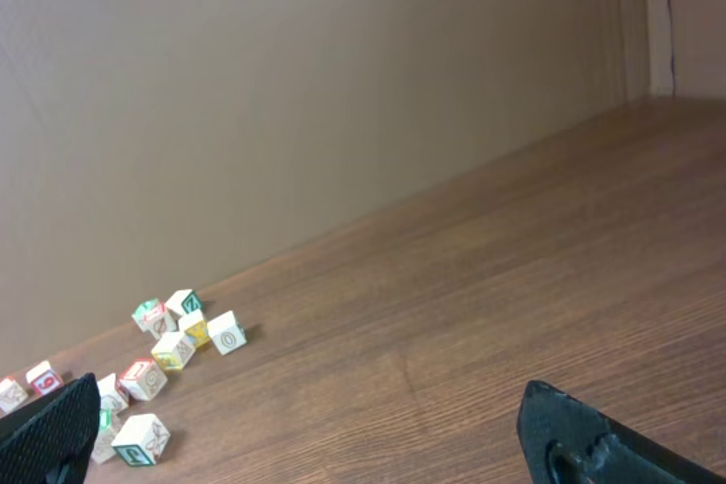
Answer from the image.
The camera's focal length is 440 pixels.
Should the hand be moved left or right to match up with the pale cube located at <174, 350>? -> left
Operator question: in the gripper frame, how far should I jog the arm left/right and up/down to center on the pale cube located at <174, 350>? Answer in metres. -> left by 0.149 metres, down by 0.233 metres
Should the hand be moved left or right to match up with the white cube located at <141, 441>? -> left
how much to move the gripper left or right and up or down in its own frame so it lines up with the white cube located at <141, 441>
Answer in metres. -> left by 0.139 metres, down by 0.227 metres
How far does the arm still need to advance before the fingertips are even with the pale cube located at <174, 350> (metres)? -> about 0.308 metres
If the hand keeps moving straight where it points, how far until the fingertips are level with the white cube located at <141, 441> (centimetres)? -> about 18.3 centimetres
